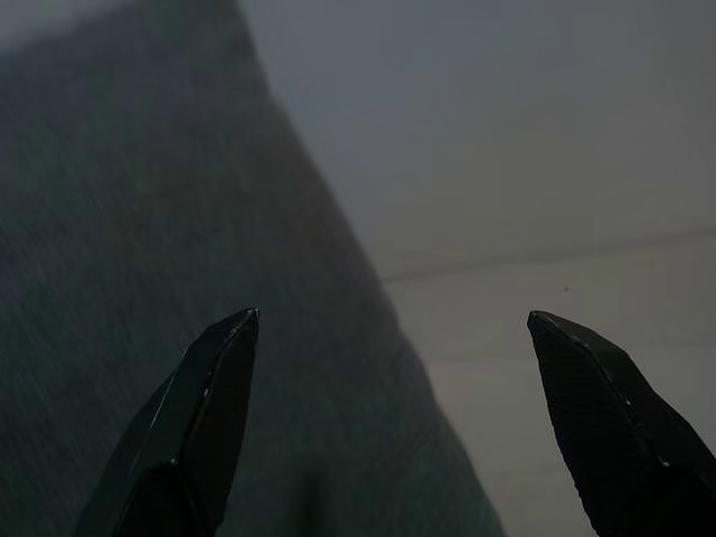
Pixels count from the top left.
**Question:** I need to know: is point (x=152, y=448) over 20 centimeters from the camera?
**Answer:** nope

